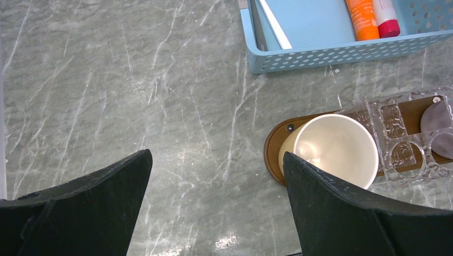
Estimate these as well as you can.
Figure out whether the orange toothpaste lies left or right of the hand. right
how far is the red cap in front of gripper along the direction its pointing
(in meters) roughly 0.257 m
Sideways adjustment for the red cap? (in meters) 0.249 m right
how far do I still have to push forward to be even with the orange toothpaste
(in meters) roughly 0.263 m
